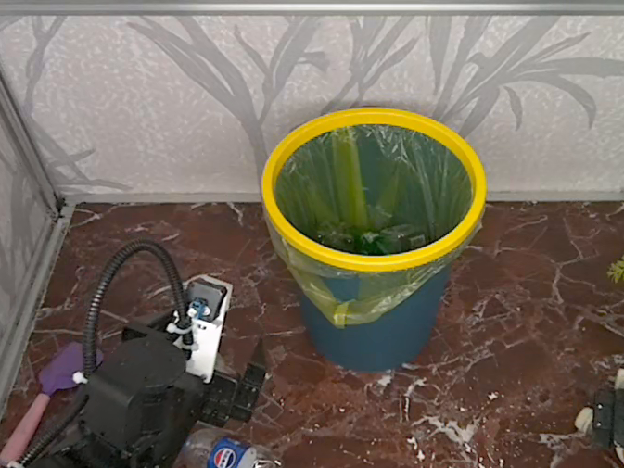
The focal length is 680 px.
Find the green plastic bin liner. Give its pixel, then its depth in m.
(371, 189), 1.009 m
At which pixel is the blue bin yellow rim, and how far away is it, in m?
(368, 209), 1.036 m
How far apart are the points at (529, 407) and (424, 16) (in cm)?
59.8
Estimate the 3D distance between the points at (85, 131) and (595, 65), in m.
0.851
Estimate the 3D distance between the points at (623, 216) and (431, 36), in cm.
48.9
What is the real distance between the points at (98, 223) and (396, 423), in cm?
64.1
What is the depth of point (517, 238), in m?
1.193
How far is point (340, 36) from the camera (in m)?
1.044
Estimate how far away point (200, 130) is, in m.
1.177
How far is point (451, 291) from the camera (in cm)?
111.2
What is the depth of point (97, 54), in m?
1.054
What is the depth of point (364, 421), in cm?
96.3
